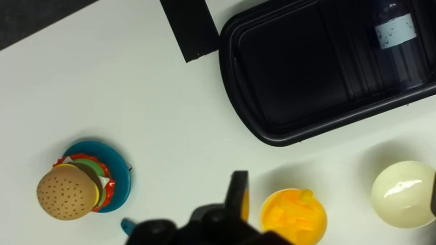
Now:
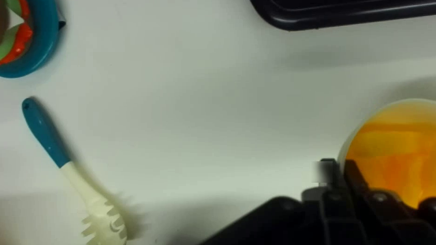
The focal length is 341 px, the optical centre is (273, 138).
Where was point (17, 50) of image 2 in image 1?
[108, 195]
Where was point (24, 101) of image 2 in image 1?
[121, 223]
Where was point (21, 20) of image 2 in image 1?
[107, 179]
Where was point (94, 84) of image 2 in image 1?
[164, 200]
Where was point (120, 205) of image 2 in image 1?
out of view
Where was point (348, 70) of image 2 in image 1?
[326, 153]
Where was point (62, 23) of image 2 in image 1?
[130, 169]
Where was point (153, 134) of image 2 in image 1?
hidden
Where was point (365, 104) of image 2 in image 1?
[342, 170]
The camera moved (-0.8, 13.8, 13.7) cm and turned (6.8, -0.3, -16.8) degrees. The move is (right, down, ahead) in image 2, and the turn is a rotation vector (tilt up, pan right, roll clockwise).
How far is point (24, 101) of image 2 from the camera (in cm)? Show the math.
Same point in image 1: (121, 223)
Lens distortion: small
With the camera's turn undone = (121, 223) rotated by (-6.8, 0.3, 16.8) degrees = (94, 217)
Parallax in y = 217 − 101 = 116 px
Pixels from centre = 217 − 138 = 79 px
Depth = (focal length × move down − pixels from centre × move ahead) / parallax = (341 × 13.8 − 79 × 13.7) / 116 = (4705.8 − 1082.3) / 116 = 3623.5 / 116 = 31.2 cm
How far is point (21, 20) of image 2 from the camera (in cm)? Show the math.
Same point in image 1: (107, 179)
Lens distortion: small
With the camera's turn undone = (107, 179) rotated by (-6.8, 0.3, 16.8) degrees = (96, 170)
Parallax in y = 170 − 20 = 150 px
Pixels from centre = 170 − 138 = 32 px
Depth = (focal length × move down − pixels from centre × move ahead) / parallax = (341 × 13.8 − 32 × 13.7) / 150 = (4705.8 − 438.4) / 150 = 4267.4 / 150 = 28.4 cm
